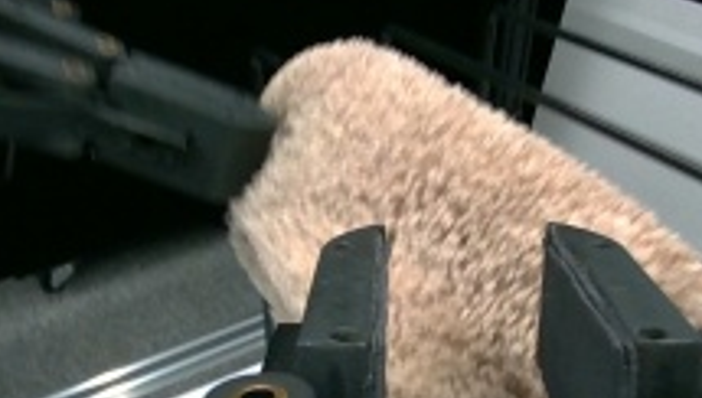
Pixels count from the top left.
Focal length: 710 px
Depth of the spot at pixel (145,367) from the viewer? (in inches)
54.6 in.

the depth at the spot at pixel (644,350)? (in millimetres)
71 mm.

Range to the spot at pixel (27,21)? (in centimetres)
19.4 cm.

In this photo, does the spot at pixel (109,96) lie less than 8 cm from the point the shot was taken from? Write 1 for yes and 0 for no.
0

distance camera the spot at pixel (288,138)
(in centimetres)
18.5 cm.

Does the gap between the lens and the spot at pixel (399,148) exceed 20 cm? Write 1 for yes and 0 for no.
0

